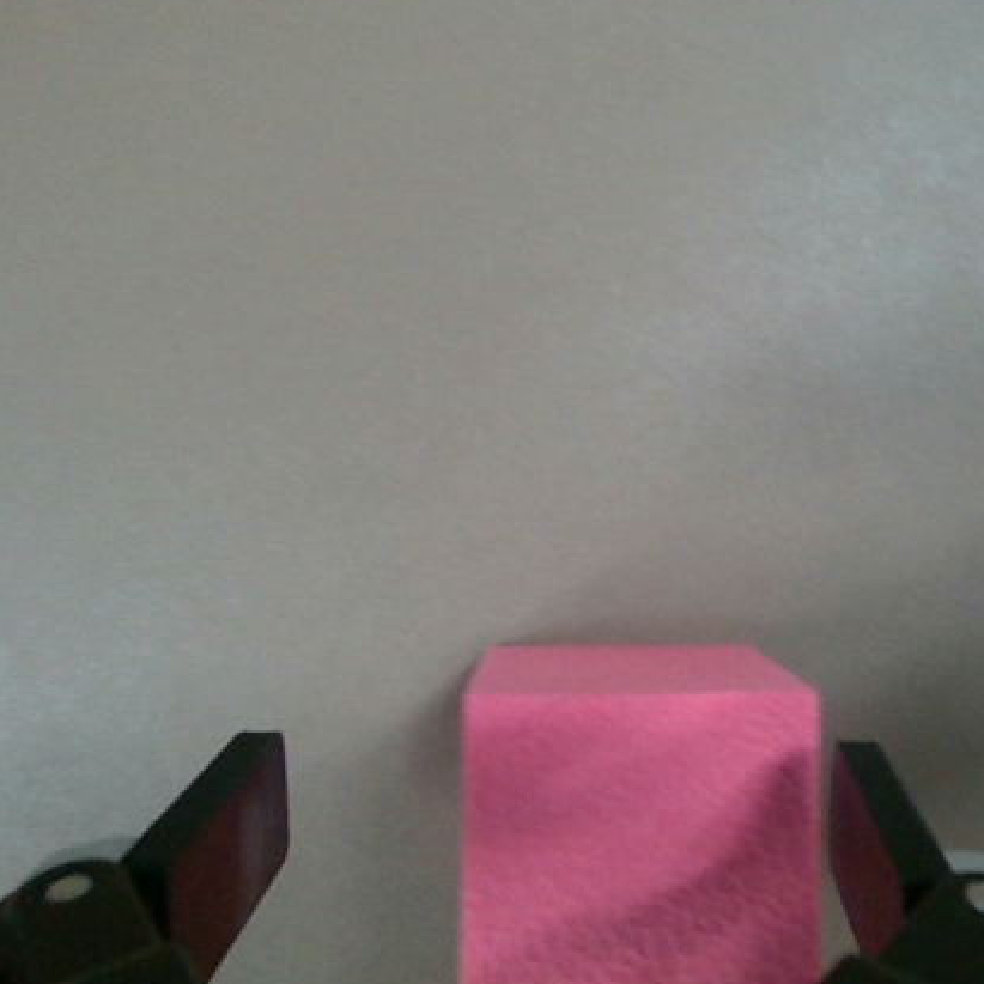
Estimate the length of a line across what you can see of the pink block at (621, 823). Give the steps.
Physical size ~ 5.9 cm
Edges: (465, 823), (817, 823)
Size in the image = 817 - 465 = 352 px
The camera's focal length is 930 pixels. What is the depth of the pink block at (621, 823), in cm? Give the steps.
Distance = focal length * physical size / size in the image = 930 * 5.9 / 352 = 15.6 cm
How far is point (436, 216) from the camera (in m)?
0.223
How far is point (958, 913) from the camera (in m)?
0.102
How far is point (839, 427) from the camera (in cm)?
22.4
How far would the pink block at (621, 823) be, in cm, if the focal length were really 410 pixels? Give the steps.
Distance = focal length * physical size / size in the image = 410 * 5.9 / 352 = 6.9 cm
